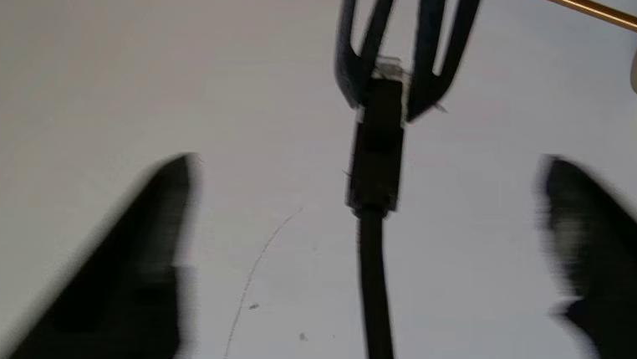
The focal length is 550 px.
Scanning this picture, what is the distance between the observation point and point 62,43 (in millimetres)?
526

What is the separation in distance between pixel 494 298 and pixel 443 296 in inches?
1.78

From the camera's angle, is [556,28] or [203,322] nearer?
[203,322]

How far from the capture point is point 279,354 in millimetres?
429

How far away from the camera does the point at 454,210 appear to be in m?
0.493

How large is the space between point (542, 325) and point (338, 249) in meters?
0.186

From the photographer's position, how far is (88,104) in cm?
50.3

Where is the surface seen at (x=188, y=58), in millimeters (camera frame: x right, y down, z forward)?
(-126, -118, 532)

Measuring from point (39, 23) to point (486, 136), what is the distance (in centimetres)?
44.9

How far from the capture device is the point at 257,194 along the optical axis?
482 mm

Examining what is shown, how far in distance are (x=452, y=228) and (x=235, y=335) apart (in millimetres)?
211

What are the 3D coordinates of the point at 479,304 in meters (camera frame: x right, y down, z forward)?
(0.138, 0.107, 0.459)

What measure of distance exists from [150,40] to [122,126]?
0.320ft

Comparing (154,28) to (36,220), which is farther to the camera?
(154,28)

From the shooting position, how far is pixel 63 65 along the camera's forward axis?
0.516 m

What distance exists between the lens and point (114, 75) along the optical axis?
517 millimetres

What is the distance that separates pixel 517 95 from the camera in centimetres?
55.0

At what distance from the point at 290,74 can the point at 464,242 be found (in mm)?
231

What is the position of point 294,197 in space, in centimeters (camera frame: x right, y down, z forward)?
(-2.1, 1.6, 48.4)

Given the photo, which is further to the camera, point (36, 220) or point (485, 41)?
point (485, 41)

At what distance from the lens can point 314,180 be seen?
19.41 inches
